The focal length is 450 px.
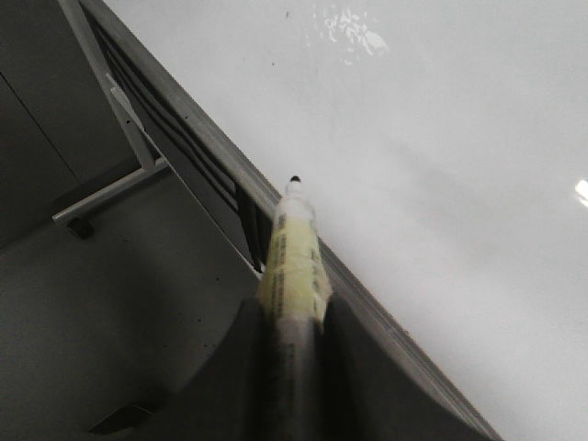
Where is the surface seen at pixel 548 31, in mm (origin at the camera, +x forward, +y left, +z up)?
(215, -119, 85)

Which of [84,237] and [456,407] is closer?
[456,407]

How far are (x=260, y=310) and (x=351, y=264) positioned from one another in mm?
195

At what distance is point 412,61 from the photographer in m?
0.26

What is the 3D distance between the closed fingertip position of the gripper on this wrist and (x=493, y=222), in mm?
160

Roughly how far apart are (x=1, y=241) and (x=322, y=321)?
4.470ft

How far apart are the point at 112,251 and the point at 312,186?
42.72 inches

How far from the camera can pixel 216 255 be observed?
1.24m

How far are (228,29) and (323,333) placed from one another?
0.985 ft

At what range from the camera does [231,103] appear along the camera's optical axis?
13.86 inches

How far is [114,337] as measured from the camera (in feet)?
3.69

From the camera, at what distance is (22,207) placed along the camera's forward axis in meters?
1.17

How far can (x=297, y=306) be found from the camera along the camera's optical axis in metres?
0.11

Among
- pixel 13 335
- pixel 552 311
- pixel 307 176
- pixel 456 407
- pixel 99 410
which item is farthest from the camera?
pixel 13 335

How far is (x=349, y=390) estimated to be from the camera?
2.95 inches

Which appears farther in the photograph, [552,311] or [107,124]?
[107,124]

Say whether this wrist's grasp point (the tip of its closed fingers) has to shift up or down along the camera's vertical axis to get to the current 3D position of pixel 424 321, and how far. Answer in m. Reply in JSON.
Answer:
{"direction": "down", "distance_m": 0.033}

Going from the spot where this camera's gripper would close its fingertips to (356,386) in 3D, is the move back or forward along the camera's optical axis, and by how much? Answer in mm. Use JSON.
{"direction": "back", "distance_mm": 42}

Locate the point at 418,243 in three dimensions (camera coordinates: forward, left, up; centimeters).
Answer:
(26.4, -7.1, -1.9)

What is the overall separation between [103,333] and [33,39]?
0.69 meters

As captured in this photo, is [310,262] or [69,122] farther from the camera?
[69,122]

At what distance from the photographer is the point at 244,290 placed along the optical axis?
118.8 centimetres

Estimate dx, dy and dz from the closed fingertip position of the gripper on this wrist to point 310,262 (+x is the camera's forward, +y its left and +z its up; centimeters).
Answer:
(1.3, -0.3, 1.7)

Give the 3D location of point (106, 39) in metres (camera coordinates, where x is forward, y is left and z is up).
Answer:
(0.487, 0.206, 0.185)

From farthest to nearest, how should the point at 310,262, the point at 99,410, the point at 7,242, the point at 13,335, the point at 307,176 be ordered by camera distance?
the point at 7,242, the point at 13,335, the point at 99,410, the point at 307,176, the point at 310,262

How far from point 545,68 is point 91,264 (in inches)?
48.86

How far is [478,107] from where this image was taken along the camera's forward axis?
238mm
